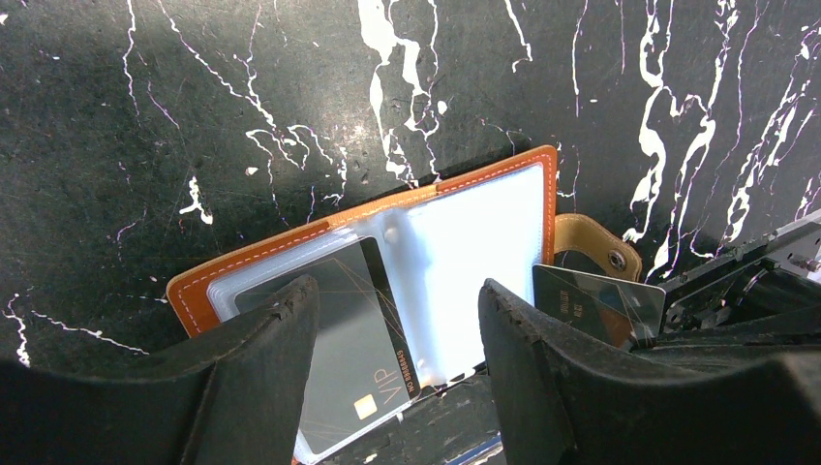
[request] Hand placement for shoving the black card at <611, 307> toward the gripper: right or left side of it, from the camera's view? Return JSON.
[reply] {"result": "right"}
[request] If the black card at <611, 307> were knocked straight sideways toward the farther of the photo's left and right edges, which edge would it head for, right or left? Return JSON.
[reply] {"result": "left"}
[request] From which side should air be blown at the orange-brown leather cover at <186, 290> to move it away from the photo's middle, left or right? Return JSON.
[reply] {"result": "right"}
